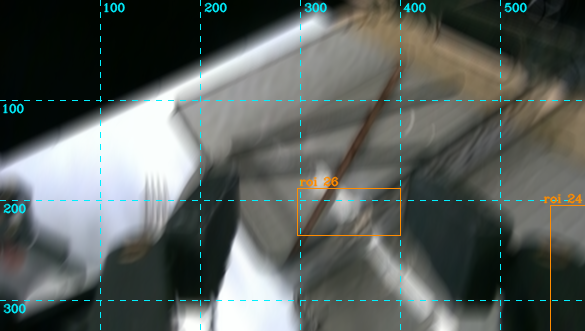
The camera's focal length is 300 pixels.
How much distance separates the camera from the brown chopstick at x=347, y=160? roughly 26.1 centimeters
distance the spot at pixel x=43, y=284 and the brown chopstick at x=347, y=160 roughly 27.1 centimeters
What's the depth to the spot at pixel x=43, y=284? roughly 24.3 centimeters
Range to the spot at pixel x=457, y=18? roughly 27.2 centimeters
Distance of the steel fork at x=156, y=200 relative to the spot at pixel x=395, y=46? roughly 29.9 centimeters
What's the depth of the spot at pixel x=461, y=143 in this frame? roughly 18.4 centimeters
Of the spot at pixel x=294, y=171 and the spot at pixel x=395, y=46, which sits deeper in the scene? the spot at pixel x=395, y=46
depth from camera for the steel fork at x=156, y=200 roughly 27.7 centimeters
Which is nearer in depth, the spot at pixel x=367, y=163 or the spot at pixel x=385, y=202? the spot at pixel x=385, y=202
